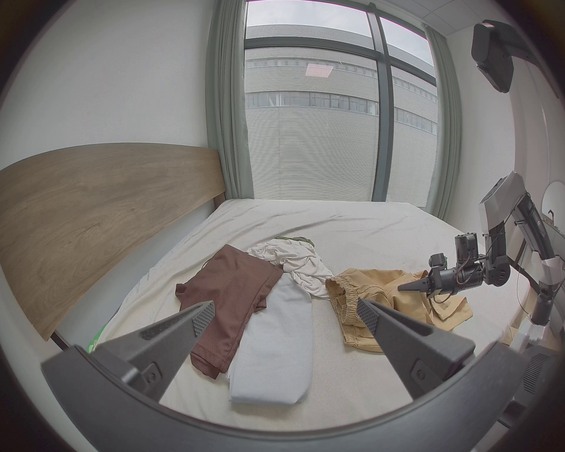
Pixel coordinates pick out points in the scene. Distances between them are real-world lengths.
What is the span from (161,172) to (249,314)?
2.353 ft

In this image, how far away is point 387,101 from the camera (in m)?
1.05

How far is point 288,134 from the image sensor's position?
1.32 metres

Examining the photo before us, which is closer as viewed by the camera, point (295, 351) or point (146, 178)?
point (295, 351)

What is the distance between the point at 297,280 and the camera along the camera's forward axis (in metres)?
0.43

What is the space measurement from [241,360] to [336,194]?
5.149 ft

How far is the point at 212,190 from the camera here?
3.605ft

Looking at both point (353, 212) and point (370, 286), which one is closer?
point (370, 286)

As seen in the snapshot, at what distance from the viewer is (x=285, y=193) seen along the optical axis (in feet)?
4.96

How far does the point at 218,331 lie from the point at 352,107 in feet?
6.15

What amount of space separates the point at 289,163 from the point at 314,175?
0.27 m

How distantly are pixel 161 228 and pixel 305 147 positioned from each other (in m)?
1.34

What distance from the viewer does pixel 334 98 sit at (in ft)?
3.85

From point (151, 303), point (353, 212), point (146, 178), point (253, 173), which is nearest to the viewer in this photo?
point (151, 303)

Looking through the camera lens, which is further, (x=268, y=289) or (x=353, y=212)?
(x=353, y=212)

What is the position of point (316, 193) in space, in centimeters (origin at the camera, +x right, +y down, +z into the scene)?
(34.6, -33.6, 152.0)

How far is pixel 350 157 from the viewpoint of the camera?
1.40 metres

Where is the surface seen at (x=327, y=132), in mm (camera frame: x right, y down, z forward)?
(431, -903, 1309)

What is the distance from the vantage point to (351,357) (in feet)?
0.80

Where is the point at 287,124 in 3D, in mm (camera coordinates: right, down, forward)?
(46, -955, 1283)

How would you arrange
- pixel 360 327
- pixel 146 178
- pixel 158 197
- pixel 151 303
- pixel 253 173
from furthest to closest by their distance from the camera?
1. pixel 253 173
2. pixel 158 197
3. pixel 146 178
4. pixel 151 303
5. pixel 360 327

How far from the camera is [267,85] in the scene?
1.13m

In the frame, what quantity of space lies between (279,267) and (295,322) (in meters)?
0.19
